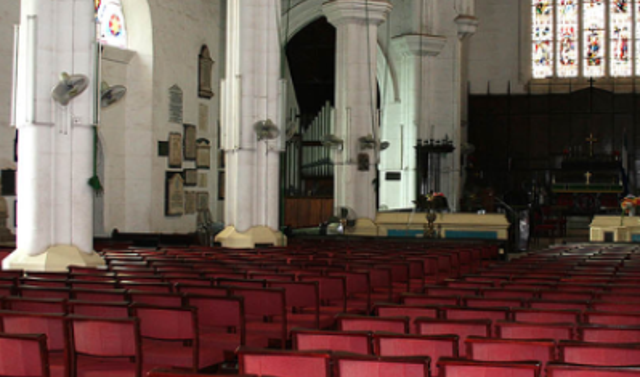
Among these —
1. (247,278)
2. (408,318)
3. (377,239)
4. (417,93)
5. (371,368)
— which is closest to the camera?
(371,368)

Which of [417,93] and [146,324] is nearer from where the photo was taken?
[146,324]

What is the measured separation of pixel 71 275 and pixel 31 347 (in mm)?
3977

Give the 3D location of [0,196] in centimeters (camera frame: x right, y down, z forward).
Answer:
(-522, 13, 1496)

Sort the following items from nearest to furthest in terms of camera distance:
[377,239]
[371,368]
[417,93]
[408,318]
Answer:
[371,368] < [408,318] < [377,239] < [417,93]

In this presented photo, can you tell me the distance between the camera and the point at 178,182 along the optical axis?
834 inches

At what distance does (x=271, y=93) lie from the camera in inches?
586

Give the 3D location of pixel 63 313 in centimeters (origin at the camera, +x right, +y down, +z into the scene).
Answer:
(-154, 75, 546)

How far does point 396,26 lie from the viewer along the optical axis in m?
27.0

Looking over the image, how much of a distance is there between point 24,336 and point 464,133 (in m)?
23.2

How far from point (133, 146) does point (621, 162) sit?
1496 cm

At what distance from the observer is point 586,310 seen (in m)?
5.82

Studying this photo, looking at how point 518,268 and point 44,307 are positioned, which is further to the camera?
point 518,268

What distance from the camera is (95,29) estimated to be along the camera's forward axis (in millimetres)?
10155

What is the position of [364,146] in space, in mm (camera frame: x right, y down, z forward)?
(986, -907, 19316)

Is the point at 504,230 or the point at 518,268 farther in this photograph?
the point at 504,230

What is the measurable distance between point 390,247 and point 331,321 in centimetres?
609

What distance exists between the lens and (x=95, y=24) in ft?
33.2

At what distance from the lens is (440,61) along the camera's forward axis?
25.4 meters

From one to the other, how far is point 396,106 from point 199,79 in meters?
6.66

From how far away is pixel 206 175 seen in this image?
2276cm

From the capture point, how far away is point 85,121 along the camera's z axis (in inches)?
392

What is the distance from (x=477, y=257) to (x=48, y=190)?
6.49 m
